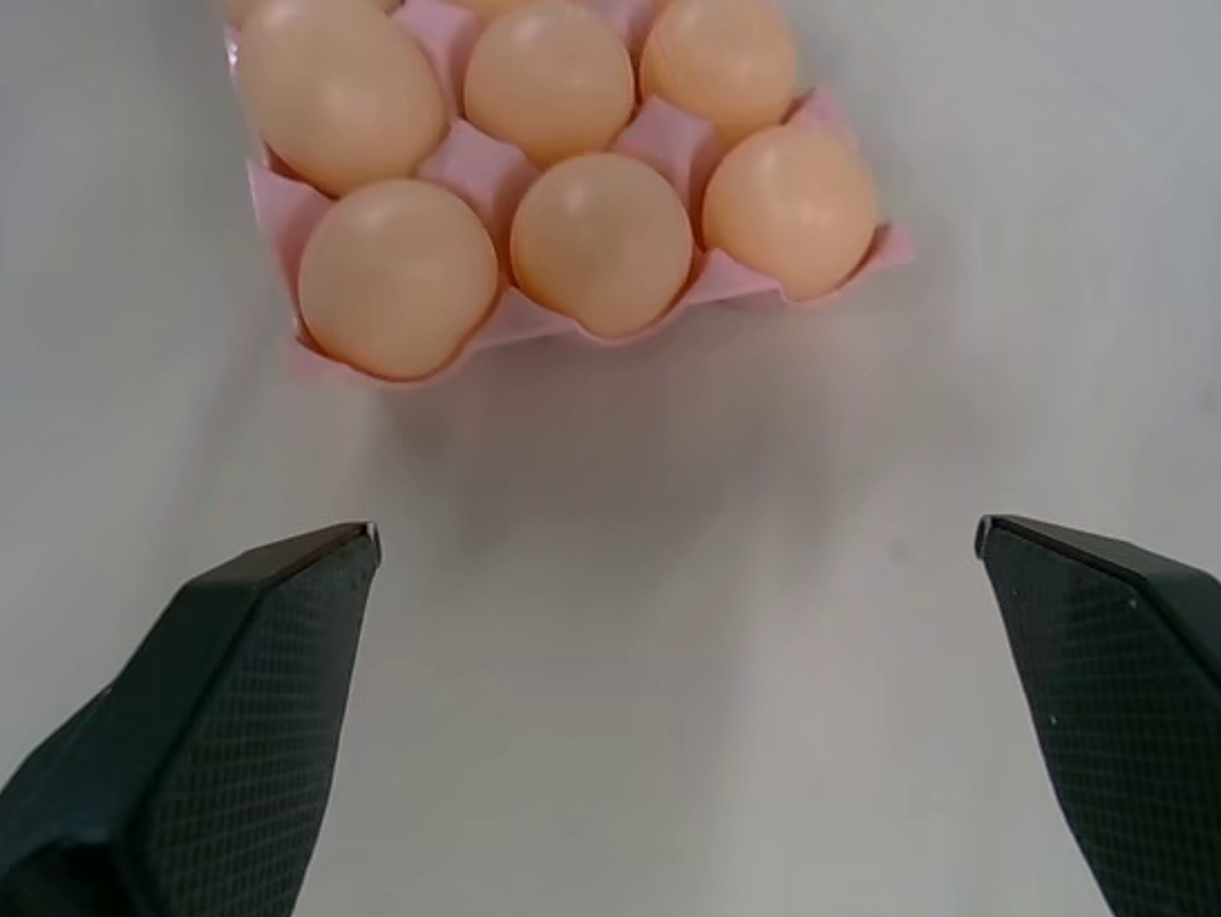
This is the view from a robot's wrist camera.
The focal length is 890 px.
| depth reading for the egg at pixel [600, 244] | 16.7 centimeters. |
| the egg at pixel [600, 244] measured width | 3.5 centimeters. |
